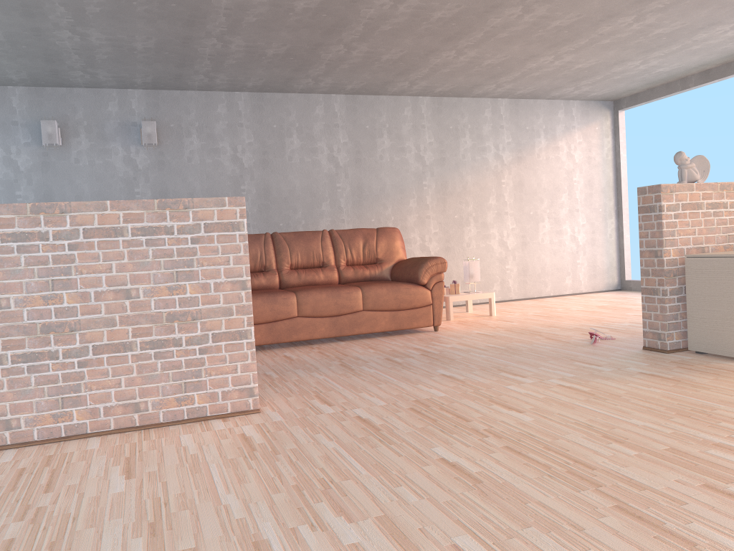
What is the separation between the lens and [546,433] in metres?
2.52

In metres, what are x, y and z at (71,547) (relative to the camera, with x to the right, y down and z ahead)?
(-0.82, 0.75, 1.76)

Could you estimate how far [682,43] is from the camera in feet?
19.2

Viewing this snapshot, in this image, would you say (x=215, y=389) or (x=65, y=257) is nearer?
(x=65, y=257)

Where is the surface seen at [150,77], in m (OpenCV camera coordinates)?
(-2.01, -1.84, 5.91)

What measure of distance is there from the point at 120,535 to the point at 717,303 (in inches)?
134

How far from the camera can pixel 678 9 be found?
4.94 m

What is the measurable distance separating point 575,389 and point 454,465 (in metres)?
1.24

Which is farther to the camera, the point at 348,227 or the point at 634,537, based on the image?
the point at 348,227

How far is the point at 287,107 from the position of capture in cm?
682

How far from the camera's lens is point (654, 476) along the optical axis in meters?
2.01

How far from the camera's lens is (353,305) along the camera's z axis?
208 inches

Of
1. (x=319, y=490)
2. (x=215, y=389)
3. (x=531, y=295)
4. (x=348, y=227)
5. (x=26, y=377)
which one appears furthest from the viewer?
(x=531, y=295)

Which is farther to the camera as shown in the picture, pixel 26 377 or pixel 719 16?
pixel 719 16

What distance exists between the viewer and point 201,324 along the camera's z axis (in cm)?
301

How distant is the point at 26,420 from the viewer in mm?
2771

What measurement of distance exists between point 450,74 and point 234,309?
430cm

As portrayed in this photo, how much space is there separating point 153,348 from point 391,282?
9.46ft

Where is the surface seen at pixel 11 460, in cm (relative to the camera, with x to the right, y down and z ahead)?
(-145, 75, 259)

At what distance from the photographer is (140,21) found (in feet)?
14.8

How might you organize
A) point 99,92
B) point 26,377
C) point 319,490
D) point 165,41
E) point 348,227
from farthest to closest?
point 348,227 > point 99,92 > point 165,41 > point 26,377 > point 319,490

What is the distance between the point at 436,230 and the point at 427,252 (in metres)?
0.28

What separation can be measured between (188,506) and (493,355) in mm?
2682
